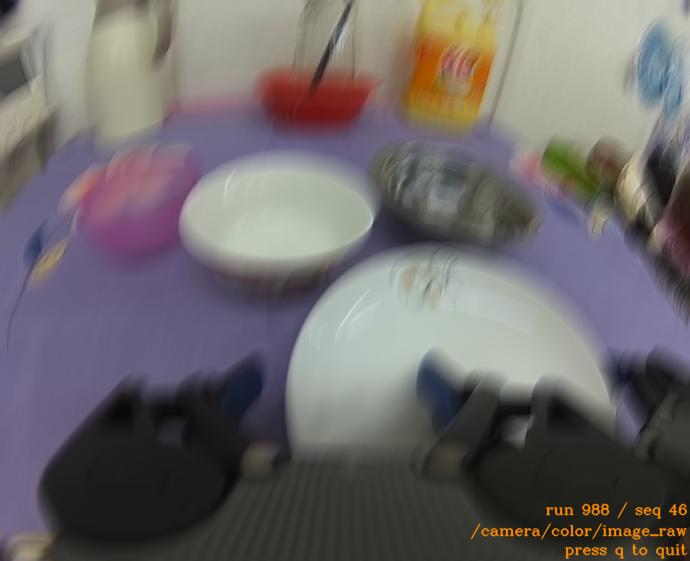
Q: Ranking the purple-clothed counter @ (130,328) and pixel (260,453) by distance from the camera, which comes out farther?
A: the purple-clothed counter @ (130,328)
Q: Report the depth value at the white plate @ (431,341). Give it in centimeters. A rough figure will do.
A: 18 cm
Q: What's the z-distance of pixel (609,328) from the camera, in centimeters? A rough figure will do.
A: 21 cm
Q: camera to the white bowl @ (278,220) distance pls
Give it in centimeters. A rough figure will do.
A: 22 cm
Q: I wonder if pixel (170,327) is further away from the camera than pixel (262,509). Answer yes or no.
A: yes
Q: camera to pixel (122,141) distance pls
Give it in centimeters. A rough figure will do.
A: 35 cm
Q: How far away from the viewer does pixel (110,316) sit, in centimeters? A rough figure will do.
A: 16 cm
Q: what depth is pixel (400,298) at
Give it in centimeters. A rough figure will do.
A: 19 cm
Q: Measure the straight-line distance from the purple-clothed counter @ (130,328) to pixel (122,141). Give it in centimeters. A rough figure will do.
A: 37 cm
